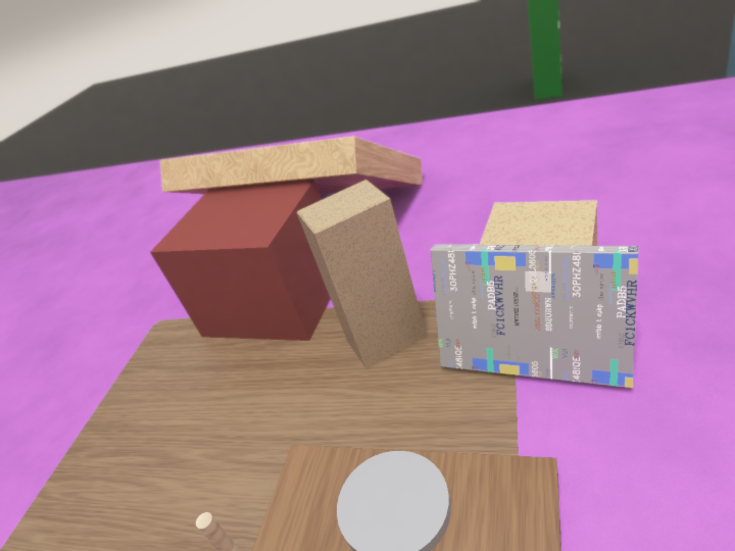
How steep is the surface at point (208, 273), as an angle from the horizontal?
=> 90 deg
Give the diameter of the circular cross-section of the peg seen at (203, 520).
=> 6 mm
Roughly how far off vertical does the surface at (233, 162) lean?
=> 34 deg
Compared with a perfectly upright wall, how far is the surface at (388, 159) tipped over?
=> 0 deg
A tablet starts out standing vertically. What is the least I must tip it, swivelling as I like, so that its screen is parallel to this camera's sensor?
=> 36 deg
